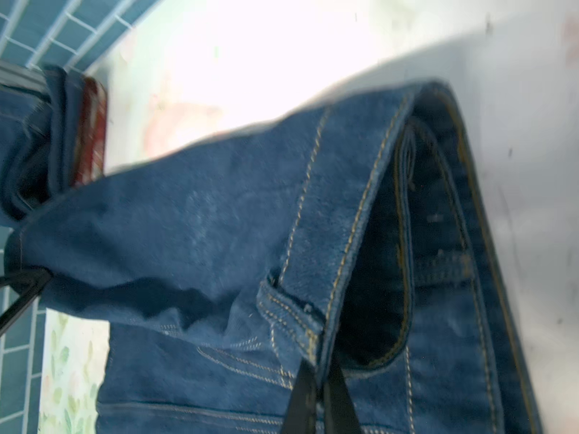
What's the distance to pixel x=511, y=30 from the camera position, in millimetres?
118 millimetres
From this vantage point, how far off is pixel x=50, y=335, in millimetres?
533 millimetres
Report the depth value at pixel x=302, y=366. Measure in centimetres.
8.3 centimetres
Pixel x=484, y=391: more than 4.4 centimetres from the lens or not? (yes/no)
Yes
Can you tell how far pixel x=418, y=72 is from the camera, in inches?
5.7 inches
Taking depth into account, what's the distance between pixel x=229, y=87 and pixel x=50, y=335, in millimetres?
603 millimetres
